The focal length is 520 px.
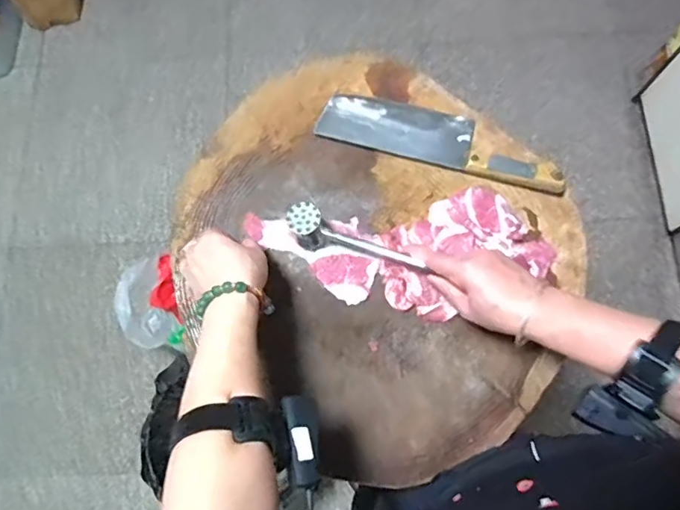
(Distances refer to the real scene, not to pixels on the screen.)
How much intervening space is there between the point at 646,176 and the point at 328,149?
3.878 ft

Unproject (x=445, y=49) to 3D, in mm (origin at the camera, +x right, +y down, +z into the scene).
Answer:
(339, -662, 1671)

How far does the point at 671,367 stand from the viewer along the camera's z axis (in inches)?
15.85

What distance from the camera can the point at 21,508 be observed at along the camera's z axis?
1.23m

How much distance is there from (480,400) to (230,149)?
1.339 feet

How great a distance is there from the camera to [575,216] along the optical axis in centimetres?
59.1

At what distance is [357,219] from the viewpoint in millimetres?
606

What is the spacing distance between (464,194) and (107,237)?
114.5cm

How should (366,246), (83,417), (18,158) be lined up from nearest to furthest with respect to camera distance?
(366,246), (83,417), (18,158)

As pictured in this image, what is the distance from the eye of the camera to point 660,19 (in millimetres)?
1798

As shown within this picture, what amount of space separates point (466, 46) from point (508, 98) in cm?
21.4

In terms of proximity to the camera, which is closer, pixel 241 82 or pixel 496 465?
pixel 496 465

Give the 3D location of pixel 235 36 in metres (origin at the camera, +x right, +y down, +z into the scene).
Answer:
(-0.330, -0.691, 1.638)

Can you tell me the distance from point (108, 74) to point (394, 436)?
57.96 inches

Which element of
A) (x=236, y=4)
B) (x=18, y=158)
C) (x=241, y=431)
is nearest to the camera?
(x=241, y=431)

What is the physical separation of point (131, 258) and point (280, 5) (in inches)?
36.94

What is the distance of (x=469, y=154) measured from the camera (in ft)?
2.00

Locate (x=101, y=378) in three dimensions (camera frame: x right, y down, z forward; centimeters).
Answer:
(-60.9, 31.5, 132.7)

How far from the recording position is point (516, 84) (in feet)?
5.38

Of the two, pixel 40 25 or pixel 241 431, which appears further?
pixel 40 25

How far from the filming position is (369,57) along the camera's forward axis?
66.6 centimetres

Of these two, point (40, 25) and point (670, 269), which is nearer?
point (670, 269)

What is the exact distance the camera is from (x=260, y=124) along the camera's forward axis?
64.0cm
